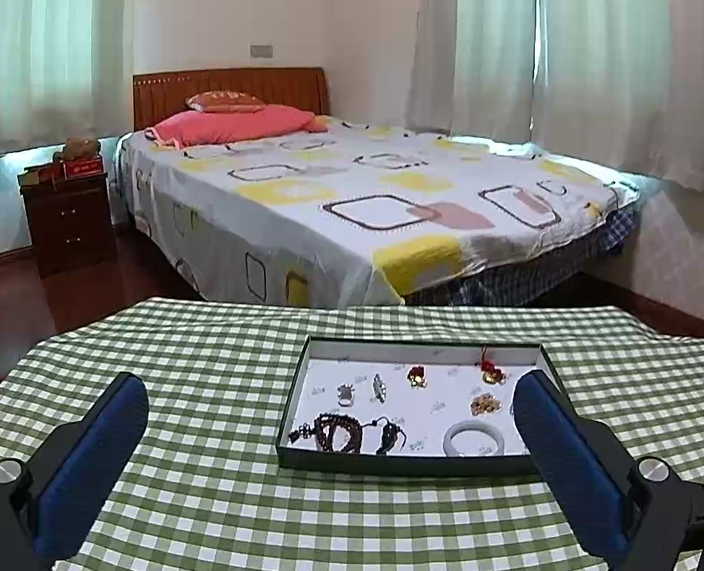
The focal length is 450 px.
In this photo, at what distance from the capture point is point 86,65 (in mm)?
1874

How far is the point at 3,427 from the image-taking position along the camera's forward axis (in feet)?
1.36

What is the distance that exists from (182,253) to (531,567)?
4.858ft

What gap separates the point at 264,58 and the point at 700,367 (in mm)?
2912

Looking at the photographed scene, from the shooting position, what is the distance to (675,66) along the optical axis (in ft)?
3.99

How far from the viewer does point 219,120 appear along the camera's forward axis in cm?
213.2

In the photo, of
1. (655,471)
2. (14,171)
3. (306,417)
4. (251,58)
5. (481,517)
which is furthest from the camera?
(251,58)

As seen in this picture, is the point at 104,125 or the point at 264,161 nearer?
the point at 264,161

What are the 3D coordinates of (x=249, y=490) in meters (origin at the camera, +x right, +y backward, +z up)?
(-0.100, -0.406, -0.208)

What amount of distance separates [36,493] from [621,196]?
188.2 cm

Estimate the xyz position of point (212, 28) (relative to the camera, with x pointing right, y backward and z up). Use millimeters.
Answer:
(-868, -2351, 1601)

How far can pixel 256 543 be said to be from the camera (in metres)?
0.35

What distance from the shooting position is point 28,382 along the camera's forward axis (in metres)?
0.50

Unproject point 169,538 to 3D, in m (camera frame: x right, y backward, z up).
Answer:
(-0.164, -0.338, -0.238)

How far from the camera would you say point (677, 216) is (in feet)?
4.80

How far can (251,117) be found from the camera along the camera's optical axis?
7.322 feet

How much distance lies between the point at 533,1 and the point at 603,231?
3.670 ft

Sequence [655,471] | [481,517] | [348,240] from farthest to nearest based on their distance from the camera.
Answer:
[348,240] > [481,517] > [655,471]

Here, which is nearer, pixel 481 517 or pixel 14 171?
pixel 481 517

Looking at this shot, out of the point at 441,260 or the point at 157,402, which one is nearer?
the point at 157,402

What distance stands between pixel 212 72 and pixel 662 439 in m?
2.77

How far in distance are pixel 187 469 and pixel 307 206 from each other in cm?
72.1

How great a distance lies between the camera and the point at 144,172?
5.801ft
